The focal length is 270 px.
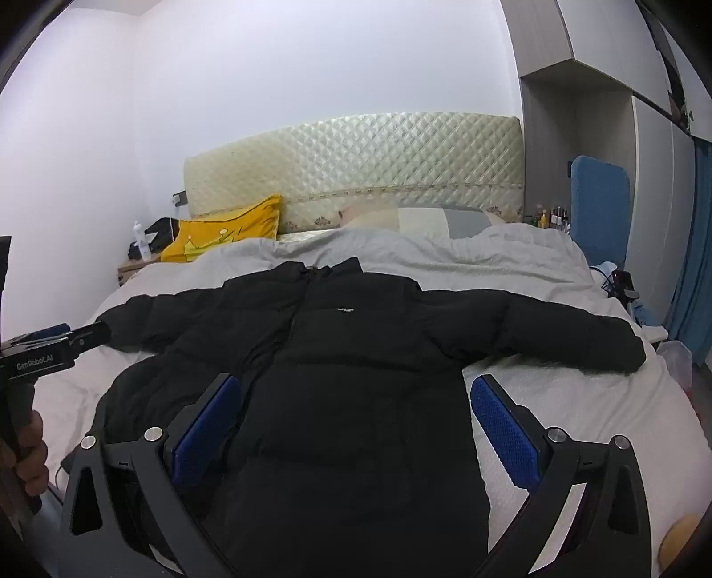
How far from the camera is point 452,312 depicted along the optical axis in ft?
1.320

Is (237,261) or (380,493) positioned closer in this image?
(380,493)

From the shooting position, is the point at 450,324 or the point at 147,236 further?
the point at 147,236

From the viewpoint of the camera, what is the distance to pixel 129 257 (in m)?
1.151

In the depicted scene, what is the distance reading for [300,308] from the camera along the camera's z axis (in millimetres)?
512

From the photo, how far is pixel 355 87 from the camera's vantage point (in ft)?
3.073

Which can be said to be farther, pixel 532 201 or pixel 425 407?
pixel 532 201

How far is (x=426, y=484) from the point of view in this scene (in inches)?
7.76

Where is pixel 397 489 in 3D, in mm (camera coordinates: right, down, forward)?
(36, 171, 193)

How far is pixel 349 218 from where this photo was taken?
0.999m

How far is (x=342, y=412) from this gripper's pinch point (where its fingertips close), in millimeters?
176

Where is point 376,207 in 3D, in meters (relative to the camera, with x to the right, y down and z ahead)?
(0.079, -0.336, 0.993)

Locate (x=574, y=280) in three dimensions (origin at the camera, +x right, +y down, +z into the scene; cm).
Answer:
(56.1, -4.0, 52.9)

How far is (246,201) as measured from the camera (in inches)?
45.80

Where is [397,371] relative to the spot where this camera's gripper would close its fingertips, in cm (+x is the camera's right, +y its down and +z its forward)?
(5.3, 6.2, 20.9)

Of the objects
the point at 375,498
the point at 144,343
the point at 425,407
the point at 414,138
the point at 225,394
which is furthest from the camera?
the point at 414,138

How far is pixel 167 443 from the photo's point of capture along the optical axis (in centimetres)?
5.9

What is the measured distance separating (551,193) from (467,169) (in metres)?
0.468

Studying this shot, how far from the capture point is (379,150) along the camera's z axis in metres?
1.012

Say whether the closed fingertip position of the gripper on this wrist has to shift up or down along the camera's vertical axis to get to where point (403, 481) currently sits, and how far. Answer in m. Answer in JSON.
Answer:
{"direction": "down", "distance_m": 0.132}

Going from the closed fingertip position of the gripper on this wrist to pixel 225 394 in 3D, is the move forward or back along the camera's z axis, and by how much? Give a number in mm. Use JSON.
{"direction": "back", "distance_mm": 32}

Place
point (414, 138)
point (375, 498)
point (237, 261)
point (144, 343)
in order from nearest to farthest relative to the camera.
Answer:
point (375, 498), point (144, 343), point (237, 261), point (414, 138)

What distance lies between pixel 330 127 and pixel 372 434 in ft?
3.758

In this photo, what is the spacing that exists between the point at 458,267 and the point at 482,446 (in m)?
0.460

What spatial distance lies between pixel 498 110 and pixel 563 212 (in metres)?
0.584

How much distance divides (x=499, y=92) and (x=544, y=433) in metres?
1.397

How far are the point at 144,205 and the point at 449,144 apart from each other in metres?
1.754
